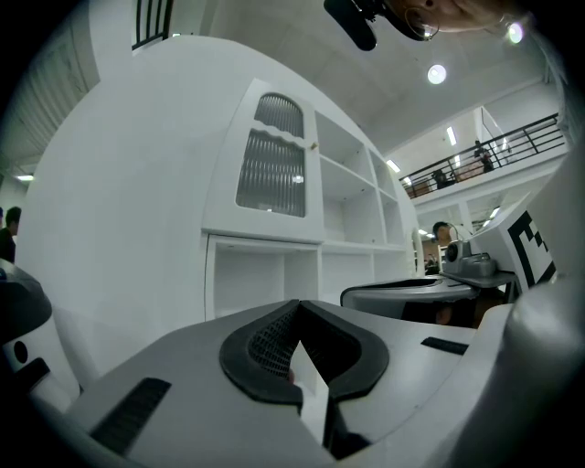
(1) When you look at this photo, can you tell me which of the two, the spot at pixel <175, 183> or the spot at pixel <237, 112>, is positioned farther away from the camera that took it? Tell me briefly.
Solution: I'd go with the spot at pixel <175, 183>.
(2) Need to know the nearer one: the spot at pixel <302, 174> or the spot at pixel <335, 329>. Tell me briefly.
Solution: That would be the spot at pixel <335, 329>.
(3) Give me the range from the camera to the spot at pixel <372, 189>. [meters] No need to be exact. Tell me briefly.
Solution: Approximately 0.62m.
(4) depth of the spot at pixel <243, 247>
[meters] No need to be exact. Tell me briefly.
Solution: I'd estimate 0.31m.
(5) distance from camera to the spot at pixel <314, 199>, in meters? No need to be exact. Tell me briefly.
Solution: The spot at pixel <314, 199> sits about 0.38m away.
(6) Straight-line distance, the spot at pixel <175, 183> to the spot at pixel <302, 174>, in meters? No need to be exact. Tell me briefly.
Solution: Close to 0.41m.
